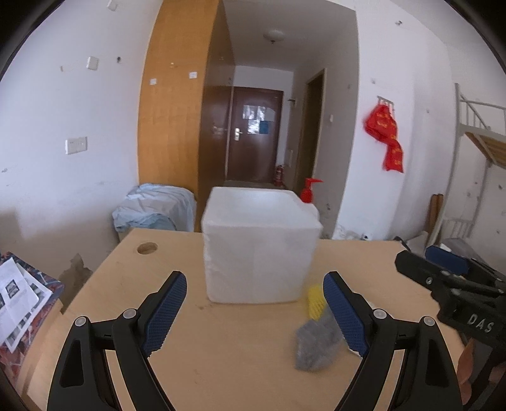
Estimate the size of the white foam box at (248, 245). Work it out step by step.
Physical size ≈ 16.4 cm
Endpoints: (204, 244), (315, 249)
Size in the image = √((315 − 204)² + (249 − 244)²) = 111 px
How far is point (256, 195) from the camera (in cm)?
38.7
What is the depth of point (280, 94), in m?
3.353
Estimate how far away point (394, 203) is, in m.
1.612
